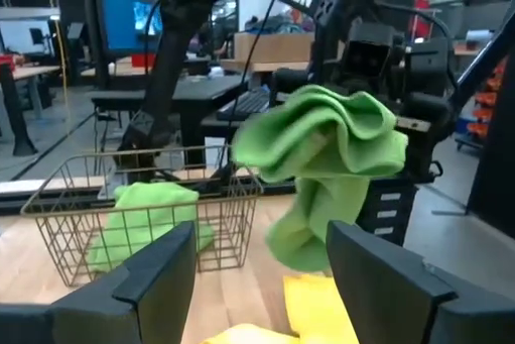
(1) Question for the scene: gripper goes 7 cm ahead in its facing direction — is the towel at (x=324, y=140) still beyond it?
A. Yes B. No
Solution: A. Yes
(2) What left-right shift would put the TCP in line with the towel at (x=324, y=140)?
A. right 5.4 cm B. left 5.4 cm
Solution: A. right 5.4 cm
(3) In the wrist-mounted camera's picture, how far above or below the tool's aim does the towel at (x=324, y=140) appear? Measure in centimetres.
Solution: up 0.7 cm
